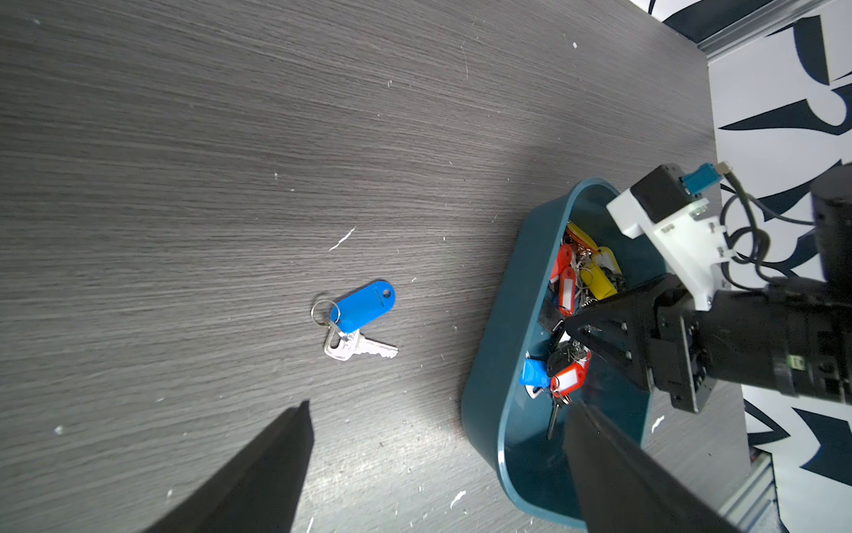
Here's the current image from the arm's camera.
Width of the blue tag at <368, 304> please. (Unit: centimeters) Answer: Best guess: 2.2 cm.
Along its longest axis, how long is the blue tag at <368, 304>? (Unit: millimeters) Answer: I'd guess 45 mm.
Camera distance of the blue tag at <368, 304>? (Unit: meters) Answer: Around 0.214 m.
